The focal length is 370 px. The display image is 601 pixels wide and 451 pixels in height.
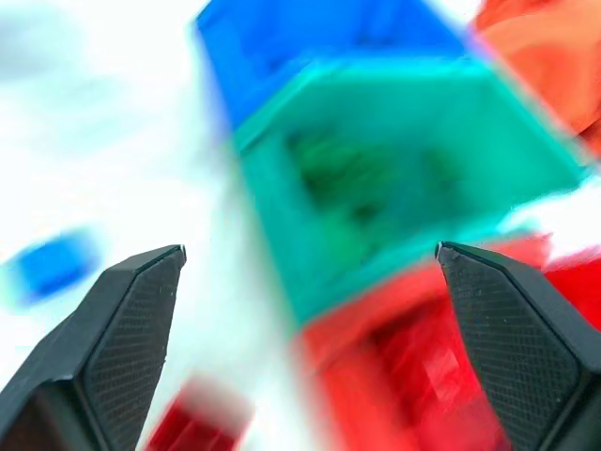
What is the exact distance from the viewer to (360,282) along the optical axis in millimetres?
151

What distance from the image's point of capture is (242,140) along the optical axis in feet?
0.69

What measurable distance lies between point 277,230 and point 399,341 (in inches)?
3.01

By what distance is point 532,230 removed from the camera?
0.16 meters

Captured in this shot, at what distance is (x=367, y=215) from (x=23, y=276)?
183mm

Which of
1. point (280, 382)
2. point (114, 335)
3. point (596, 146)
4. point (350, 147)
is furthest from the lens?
point (596, 146)

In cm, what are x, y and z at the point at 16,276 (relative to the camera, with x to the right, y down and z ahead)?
(-12.5, 2.4, 16.5)

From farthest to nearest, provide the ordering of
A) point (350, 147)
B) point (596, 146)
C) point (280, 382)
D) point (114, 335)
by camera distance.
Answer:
1. point (596, 146)
2. point (350, 147)
3. point (280, 382)
4. point (114, 335)

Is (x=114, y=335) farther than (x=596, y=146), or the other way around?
(x=596, y=146)

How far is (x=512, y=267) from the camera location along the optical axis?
2.98 inches

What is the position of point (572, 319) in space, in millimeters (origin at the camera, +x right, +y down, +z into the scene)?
(47, 16, 62)

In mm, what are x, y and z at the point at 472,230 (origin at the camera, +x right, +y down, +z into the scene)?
(76, 3, 158)

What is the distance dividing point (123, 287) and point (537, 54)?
352mm

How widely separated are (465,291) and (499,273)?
0.01 m

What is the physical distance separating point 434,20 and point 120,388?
306mm

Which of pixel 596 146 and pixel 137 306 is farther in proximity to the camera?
pixel 596 146

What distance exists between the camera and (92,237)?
20.4 centimetres

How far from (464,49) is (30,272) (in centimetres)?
28.9

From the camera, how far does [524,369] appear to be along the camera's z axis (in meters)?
0.07

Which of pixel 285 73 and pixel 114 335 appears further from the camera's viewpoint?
pixel 285 73

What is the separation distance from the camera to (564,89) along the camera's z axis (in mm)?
290

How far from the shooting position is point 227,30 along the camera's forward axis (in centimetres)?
25.8

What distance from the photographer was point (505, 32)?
1.048 ft
